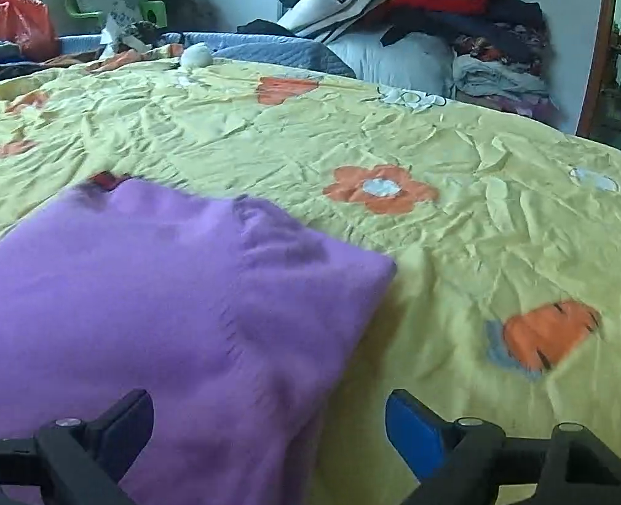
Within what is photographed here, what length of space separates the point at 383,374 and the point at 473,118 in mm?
476

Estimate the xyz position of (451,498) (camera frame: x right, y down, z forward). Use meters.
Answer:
(0.023, 0.038, 0.063)

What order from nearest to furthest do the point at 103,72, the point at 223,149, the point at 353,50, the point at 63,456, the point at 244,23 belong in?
the point at 63,456 < the point at 223,149 < the point at 103,72 < the point at 353,50 < the point at 244,23

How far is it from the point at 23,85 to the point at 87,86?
14.3cm

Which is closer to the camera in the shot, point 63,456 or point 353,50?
point 63,456

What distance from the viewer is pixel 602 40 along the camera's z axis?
174.7cm

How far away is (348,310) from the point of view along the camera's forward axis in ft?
0.750

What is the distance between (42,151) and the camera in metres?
0.461

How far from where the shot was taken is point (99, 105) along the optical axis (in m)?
0.590

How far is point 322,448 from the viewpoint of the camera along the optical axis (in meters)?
0.189

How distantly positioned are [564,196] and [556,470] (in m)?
0.416

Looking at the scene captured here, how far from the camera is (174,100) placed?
0.598 metres

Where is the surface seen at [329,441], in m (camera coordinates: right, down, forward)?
(0.010, 0.083, 0.193)

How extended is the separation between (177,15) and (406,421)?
297.2cm

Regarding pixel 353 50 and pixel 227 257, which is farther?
pixel 353 50

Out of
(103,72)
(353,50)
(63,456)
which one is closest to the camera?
(63,456)

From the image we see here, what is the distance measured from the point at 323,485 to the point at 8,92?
2.681 ft

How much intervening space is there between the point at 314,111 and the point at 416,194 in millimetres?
238

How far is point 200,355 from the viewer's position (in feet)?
0.636

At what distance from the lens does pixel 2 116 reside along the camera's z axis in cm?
57.0

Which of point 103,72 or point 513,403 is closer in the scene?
point 513,403

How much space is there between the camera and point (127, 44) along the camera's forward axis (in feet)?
3.013

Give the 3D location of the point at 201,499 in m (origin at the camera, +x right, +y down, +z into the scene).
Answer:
(-0.037, 0.085, 0.140)
